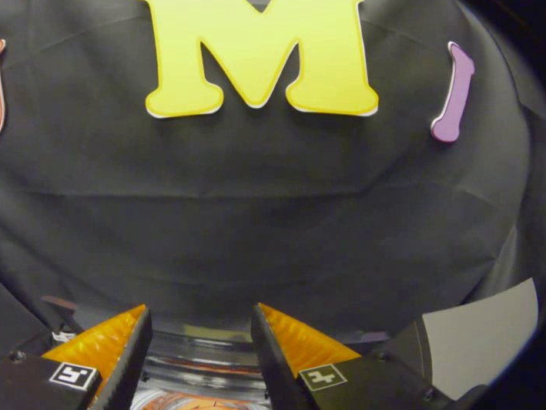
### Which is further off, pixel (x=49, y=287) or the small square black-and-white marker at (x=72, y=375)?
pixel (x=49, y=287)

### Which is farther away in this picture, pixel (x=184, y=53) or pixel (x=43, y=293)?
pixel (x=43, y=293)

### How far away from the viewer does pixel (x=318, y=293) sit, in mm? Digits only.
684

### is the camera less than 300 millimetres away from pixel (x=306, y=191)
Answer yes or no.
No

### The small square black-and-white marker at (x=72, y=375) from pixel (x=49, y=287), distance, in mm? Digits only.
893

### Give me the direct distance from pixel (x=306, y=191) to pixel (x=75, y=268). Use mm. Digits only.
665

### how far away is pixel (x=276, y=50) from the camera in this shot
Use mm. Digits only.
291

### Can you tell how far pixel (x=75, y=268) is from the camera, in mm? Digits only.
521

